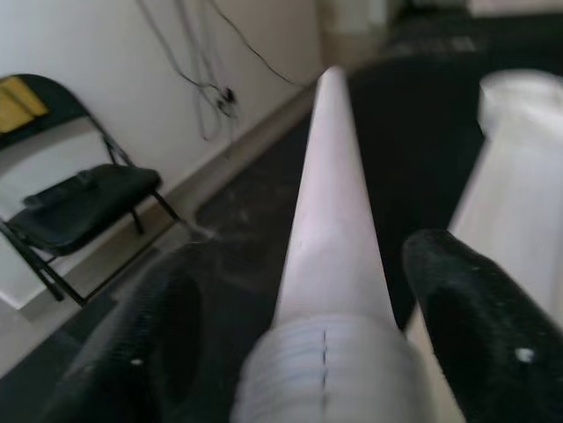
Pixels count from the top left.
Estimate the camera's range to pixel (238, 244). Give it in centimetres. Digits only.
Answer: 25
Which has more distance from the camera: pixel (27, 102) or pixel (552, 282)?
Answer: pixel (27, 102)
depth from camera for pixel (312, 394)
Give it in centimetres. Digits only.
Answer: 7
